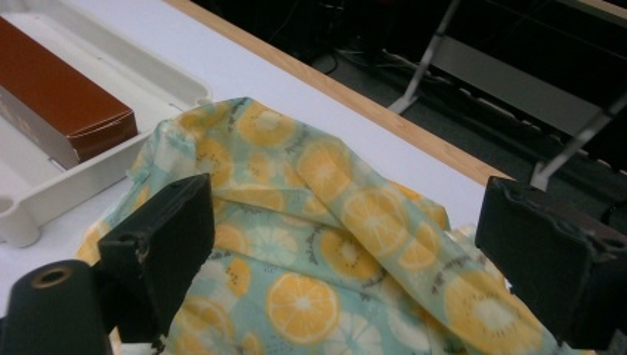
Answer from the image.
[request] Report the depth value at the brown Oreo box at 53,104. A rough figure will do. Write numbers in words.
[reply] twenty-two centimetres
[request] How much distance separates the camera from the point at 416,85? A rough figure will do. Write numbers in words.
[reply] one hundred fifty-eight centimetres
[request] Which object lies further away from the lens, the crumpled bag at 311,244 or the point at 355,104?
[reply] the point at 355,104
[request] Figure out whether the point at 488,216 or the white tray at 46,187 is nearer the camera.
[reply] the point at 488,216
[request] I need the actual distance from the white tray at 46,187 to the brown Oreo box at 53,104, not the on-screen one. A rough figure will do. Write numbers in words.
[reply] six centimetres
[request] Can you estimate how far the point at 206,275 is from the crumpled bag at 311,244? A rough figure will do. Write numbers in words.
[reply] eight centimetres
